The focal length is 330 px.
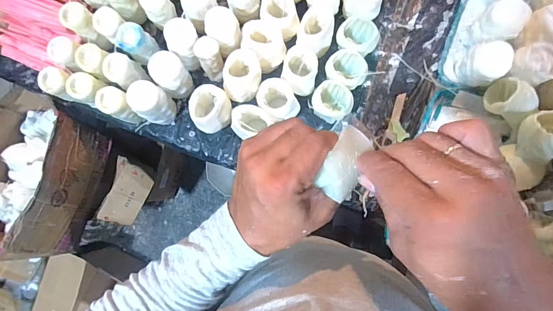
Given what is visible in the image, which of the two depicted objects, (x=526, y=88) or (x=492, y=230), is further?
(x=526, y=88)

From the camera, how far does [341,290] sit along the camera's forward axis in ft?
0.89

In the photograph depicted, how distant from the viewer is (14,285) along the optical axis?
3.419ft

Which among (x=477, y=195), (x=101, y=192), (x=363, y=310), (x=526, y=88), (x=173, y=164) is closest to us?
(x=477, y=195)

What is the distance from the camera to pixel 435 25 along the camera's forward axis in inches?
26.58

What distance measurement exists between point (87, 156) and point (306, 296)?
758mm

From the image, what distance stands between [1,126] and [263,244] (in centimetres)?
87.2

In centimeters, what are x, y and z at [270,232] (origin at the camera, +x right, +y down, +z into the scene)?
(-0.5, 6.0, 25.7)

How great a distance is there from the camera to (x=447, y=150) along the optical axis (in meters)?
0.21

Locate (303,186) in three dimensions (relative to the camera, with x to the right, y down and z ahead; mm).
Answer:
(20, 23, 240)

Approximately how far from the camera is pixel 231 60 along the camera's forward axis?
61.1cm

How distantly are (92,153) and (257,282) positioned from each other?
2.312ft

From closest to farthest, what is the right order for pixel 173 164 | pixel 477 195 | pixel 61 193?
pixel 477 195
pixel 61 193
pixel 173 164

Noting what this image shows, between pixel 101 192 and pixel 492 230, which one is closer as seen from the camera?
pixel 492 230

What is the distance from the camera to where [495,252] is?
0.18 meters

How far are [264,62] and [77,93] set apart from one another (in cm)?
35.7

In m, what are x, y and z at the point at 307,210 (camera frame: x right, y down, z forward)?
(0.024, 0.043, 0.254)

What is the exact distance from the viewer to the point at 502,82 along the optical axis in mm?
598

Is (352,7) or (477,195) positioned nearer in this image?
(477,195)

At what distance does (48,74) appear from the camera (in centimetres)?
60.6

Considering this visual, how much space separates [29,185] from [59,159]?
0.19 meters

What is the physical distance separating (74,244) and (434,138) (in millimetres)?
917

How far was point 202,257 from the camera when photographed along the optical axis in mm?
283
